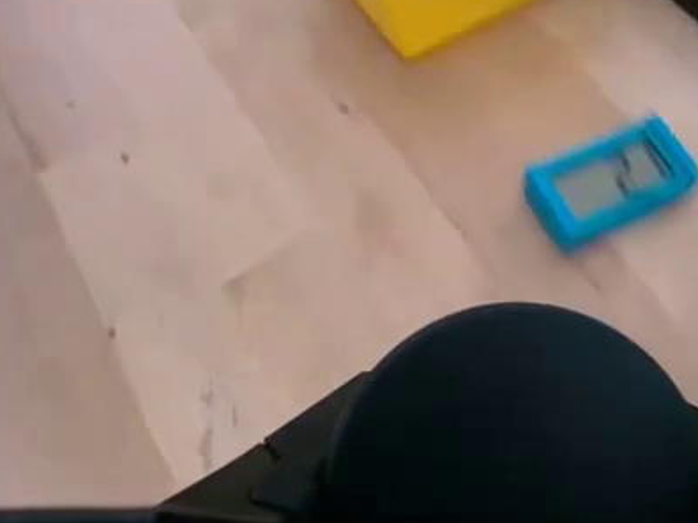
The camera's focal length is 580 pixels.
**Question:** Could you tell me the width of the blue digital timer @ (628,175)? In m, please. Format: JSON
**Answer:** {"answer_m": 0.03}

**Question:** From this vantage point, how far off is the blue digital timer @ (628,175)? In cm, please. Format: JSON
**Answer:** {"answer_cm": 23}

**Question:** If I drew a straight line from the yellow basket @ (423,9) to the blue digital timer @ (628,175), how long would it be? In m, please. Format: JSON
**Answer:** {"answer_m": 0.11}

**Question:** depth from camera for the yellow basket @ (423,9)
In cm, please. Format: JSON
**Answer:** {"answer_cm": 24}

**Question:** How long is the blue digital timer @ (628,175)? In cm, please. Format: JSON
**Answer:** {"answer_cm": 6}

